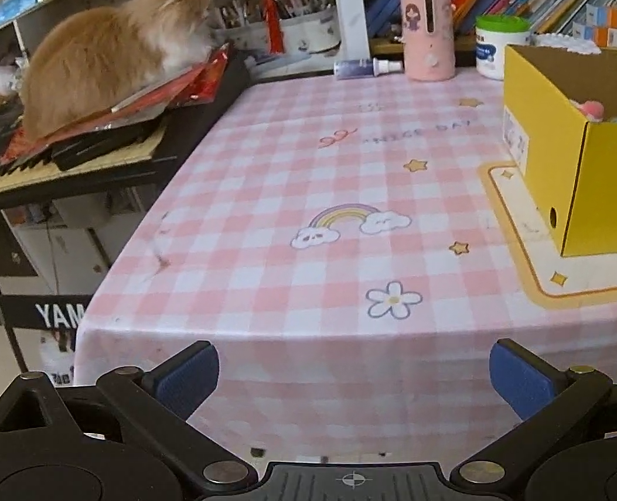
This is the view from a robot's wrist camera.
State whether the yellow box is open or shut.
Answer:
Open
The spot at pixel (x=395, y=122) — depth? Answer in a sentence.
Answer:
The photo places the spot at pixel (x=395, y=122) at a depth of 0.549 meters.
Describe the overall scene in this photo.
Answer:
A table covered with a pink-and-white checked cloth fills the middle of the view, with a yellow box on its right side and a pink bottle and a green-lidded tub towards the back. On the left, a ginger and white cat sits on top of items on a keyboard instrument. Black gripper parts with blue pads show along the bottom edge.
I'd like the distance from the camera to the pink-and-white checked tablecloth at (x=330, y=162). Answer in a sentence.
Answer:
From where the picture was taken, the pink-and-white checked tablecloth at (x=330, y=162) is about 0.489 meters away.
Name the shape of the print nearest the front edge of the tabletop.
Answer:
A flower
